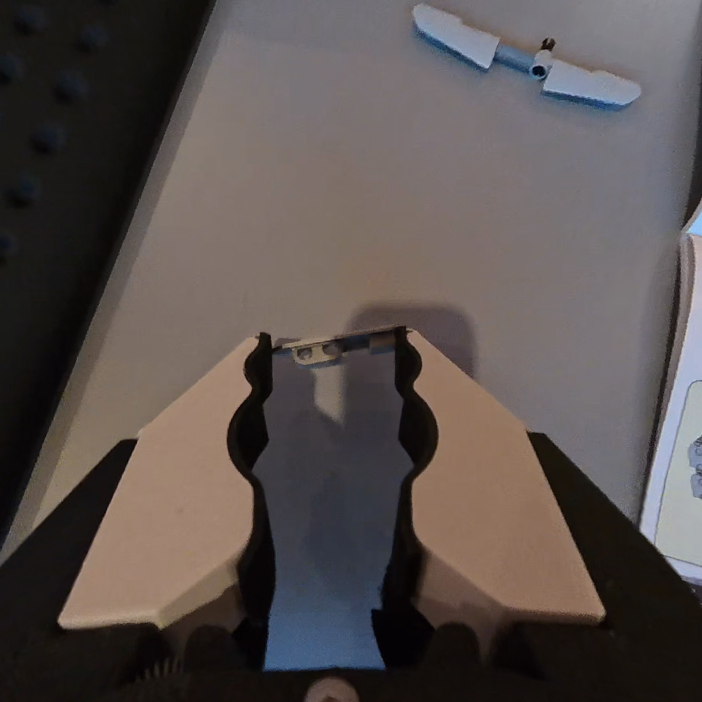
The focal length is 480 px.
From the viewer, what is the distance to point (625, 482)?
177mm

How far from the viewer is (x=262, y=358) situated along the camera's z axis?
122 millimetres

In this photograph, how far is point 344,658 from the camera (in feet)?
0.514

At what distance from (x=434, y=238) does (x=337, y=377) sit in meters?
0.069

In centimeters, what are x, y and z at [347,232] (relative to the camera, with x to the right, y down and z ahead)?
(-0.2, -4.6, 19.3)

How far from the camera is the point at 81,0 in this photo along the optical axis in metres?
0.185

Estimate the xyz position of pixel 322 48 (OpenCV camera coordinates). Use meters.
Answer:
(-0.013, -0.129, 0.212)

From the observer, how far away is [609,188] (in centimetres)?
20.5

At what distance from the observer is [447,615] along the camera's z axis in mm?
69

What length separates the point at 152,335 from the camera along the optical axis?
178 millimetres

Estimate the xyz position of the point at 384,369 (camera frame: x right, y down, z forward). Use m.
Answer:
(0.012, 0.008, 0.181)

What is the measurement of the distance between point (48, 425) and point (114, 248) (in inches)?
2.80

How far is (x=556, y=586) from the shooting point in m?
0.065

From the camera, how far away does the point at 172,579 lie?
0.065 metres
